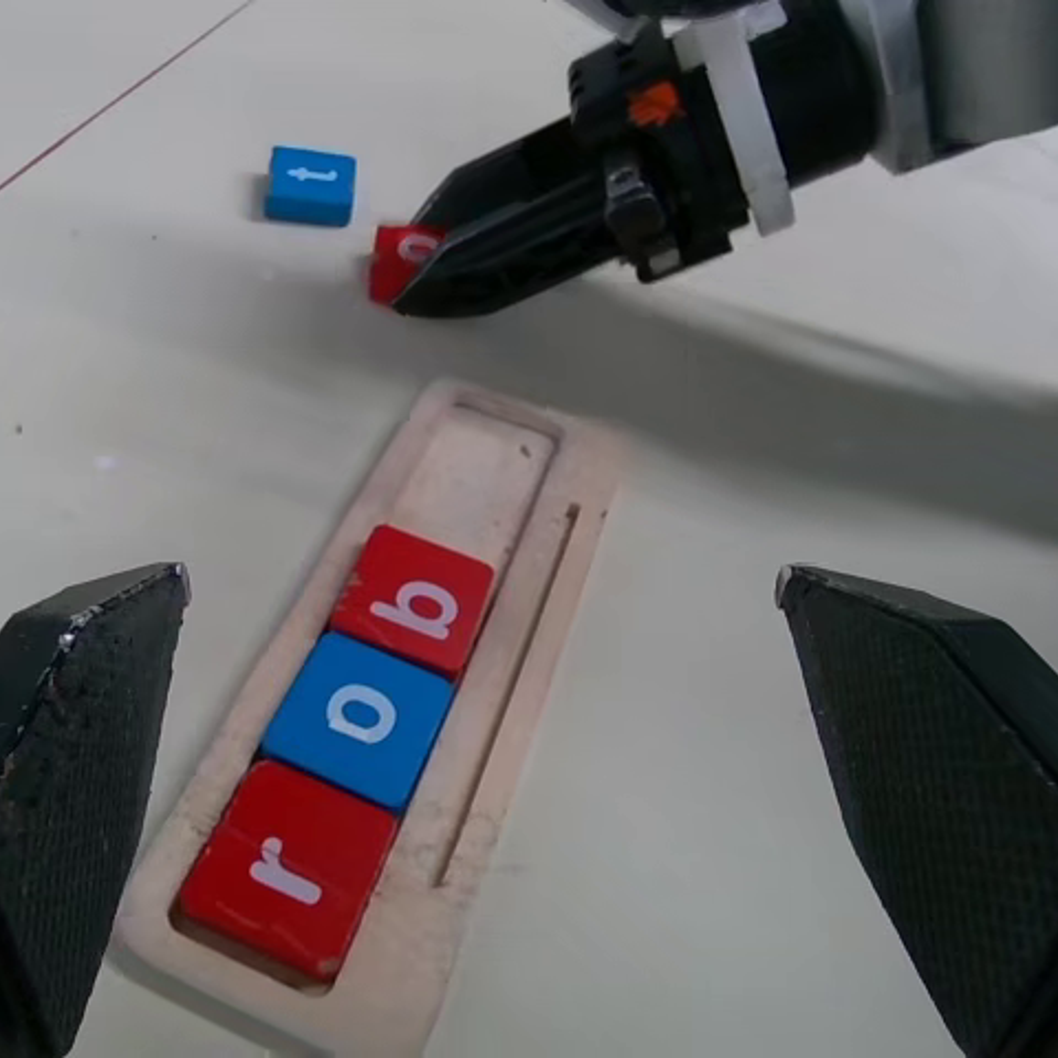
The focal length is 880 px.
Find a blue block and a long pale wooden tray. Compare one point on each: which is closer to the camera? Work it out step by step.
Blue block: pixel (358, 717), depth ≈ 18.1 cm
Long pale wooden tray: pixel (501, 479), depth ≈ 23.3 cm
Comparison: 18.1 < 23.3
Closer to the camera: blue block
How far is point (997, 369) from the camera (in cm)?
29.7
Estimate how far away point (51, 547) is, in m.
0.20
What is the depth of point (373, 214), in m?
0.29
